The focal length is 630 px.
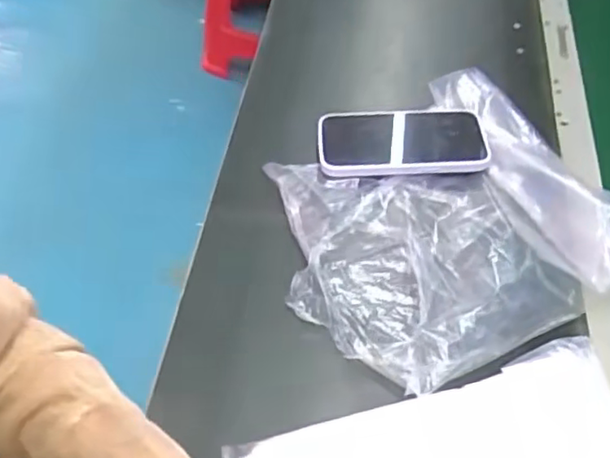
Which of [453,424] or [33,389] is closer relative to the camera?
[33,389]

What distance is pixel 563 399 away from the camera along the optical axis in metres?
0.414

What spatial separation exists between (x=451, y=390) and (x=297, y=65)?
619 mm

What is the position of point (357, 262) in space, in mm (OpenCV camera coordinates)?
(42, 26, 501)

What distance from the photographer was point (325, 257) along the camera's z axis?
500mm

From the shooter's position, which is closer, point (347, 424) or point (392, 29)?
point (347, 424)

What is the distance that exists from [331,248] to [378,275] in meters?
0.042

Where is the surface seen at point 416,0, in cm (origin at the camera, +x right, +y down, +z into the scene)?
(15.2, -31.2, 85.9)

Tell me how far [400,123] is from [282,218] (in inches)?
6.06

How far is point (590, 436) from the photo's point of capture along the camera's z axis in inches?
15.94

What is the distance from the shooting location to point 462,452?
16.42 inches

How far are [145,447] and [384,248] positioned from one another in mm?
247

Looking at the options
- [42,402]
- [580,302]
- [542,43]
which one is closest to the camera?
[42,402]

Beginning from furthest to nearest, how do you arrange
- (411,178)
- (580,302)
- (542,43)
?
(542,43), (411,178), (580,302)

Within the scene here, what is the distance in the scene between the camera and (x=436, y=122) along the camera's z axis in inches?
23.02

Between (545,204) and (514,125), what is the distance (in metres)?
0.106

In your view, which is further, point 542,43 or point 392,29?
point 392,29

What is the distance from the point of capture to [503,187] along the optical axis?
1.782ft

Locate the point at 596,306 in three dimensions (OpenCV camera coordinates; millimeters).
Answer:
(215, 57, 458)

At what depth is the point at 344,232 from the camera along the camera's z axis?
1.647 ft

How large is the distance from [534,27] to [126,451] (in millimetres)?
600

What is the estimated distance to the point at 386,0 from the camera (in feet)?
2.841

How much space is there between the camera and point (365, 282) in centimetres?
49.1
